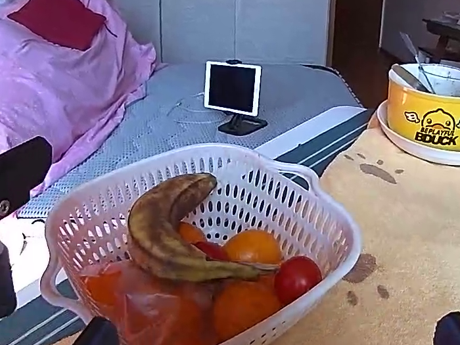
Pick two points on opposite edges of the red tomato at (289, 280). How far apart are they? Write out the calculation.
Actual size ≈ 2.7 cm
Endpoints: (275, 290), (315, 263)
Apparent size = √((315 − 275)² + (290 − 263)²) = 48 px
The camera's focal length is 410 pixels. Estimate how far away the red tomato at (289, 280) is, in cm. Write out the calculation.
Distance = focal length × actual size / apparent size = 410 × 2.7 / 48 = 23.1 cm
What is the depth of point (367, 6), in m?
4.86
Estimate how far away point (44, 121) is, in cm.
104.9
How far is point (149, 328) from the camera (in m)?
0.20
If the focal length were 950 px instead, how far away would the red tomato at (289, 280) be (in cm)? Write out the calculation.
Distance = focal length × actual size / apparent size = 950 × 2.7 / 48 = 53.4 cm
